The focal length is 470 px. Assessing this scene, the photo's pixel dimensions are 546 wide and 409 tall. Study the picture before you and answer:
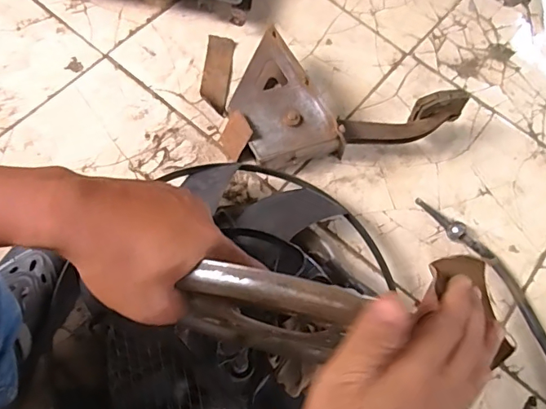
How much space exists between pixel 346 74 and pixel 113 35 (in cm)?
42.9

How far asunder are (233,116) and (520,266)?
521 millimetres

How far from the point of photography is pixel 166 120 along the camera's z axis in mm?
806

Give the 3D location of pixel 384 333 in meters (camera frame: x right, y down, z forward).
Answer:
(0.059, 0.068, 0.246)

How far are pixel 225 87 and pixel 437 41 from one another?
1.405 feet

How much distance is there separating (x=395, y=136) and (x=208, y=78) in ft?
1.12

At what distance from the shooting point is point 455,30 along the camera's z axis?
36.41 inches

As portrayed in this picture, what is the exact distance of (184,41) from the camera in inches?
33.76

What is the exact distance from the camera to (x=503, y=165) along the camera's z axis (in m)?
0.82

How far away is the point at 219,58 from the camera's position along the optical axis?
33.33 inches

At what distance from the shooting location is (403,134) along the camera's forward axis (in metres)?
0.76

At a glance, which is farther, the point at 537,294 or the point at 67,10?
the point at 67,10

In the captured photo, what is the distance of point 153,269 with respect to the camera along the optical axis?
269 millimetres

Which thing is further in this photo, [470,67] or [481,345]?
[470,67]

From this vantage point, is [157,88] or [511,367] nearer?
[511,367]

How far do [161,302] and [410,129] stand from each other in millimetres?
584

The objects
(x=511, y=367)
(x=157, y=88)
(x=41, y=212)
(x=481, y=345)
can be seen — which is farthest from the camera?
(x=157, y=88)

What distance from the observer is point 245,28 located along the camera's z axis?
0.87 m

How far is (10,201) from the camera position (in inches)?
9.75

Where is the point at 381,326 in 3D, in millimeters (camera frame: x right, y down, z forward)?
(57, 64, 247)

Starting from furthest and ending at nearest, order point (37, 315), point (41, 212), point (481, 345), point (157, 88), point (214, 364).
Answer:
point (157, 88) > point (37, 315) > point (214, 364) > point (481, 345) > point (41, 212)

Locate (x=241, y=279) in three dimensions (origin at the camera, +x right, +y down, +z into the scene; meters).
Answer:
(-0.018, 0.043, 0.271)

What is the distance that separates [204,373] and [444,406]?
340mm
